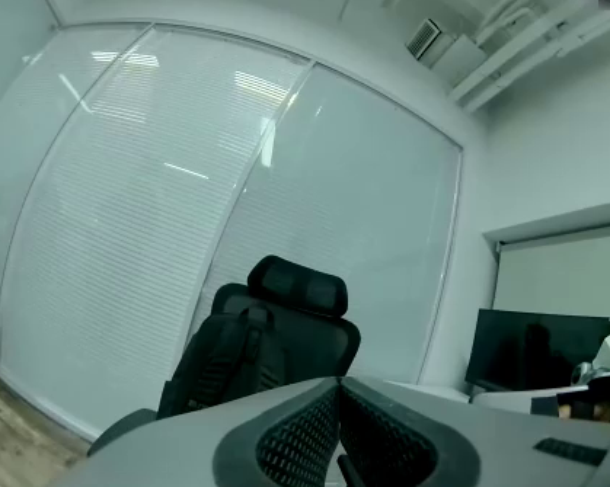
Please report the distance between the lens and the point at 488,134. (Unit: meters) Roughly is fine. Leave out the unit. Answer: 1.46
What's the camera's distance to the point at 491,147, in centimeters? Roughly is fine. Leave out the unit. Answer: 139
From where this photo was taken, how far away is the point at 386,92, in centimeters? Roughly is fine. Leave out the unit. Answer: 128
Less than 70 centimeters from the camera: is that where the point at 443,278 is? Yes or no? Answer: no
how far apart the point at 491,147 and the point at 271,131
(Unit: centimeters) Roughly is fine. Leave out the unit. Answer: 172
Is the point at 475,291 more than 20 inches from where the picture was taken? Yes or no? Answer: yes
